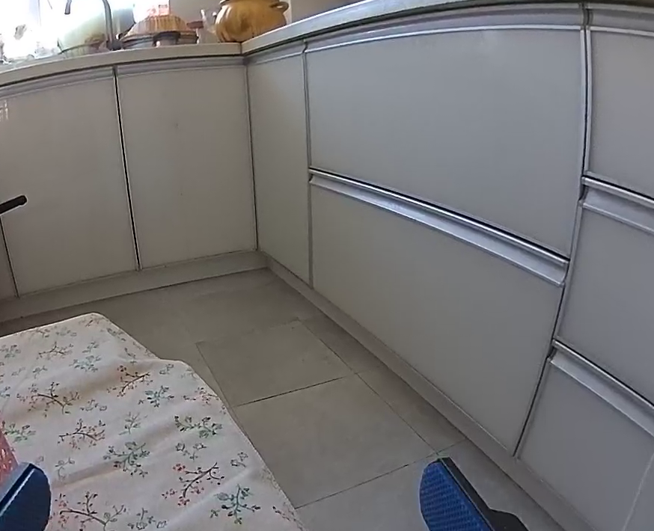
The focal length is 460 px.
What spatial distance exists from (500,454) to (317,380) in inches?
17.26

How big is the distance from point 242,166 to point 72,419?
3.660 feet

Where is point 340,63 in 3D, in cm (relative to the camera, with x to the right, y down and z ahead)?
(4.3, -42.7, 91.1)

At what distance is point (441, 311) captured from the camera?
2.594 feet

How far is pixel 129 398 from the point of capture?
49.0 cm

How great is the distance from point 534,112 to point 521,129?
3.3cm

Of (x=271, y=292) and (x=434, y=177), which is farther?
(x=271, y=292)

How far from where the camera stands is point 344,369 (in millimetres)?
1038

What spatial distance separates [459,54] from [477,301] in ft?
1.25

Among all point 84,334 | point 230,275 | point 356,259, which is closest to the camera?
point 84,334

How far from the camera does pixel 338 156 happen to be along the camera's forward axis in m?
1.00

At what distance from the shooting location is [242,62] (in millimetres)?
1331

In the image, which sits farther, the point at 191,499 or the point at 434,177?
the point at 434,177

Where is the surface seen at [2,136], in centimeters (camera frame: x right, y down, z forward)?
(-88.1, -41.0, 103.6)

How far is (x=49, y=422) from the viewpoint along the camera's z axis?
0.43 meters

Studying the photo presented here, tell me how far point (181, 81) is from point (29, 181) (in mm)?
534

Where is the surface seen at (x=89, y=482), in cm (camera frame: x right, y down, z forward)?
(-22.0, 20.3, 35.7)

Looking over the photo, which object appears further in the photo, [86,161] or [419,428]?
[86,161]

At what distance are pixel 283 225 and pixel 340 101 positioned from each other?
484 millimetres

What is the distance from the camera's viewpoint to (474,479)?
722mm

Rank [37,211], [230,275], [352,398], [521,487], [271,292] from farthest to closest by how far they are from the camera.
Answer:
[230,275] → [271,292] → [37,211] → [352,398] → [521,487]

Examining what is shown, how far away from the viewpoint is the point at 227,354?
3.565 feet

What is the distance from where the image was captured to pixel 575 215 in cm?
52.0
